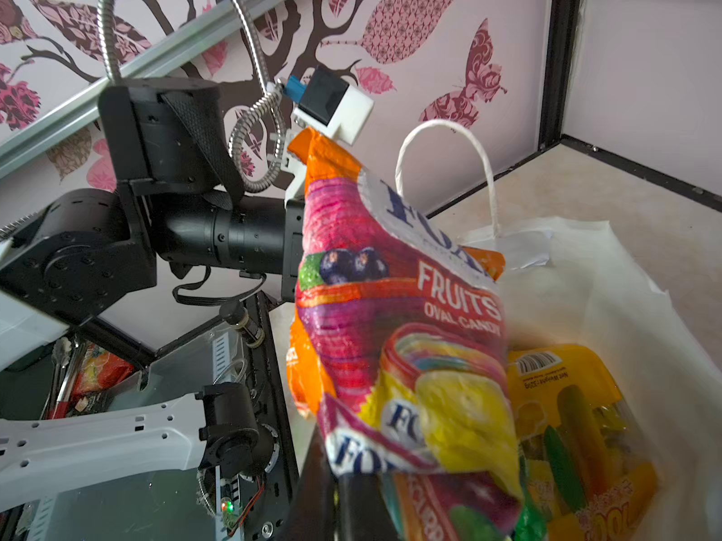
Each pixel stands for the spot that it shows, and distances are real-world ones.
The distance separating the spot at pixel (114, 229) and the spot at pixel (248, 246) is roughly 8.6 cm.
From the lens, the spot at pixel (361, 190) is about 11.5 cm away.
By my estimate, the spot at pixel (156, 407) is 33.3 cm from the camera.
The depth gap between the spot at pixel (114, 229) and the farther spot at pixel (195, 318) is 48.7 cm.
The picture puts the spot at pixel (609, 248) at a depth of 22.2 cm.
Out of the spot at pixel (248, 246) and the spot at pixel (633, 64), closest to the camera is the spot at pixel (248, 246).
